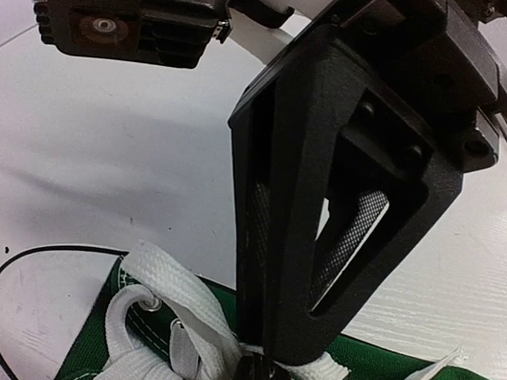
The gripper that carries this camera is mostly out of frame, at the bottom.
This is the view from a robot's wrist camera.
Question: To aim at the green shoe, where should the TCP go, across and up or down, in centimetres? Roughly is fine.
Answer: left by 6 cm, then up by 0 cm

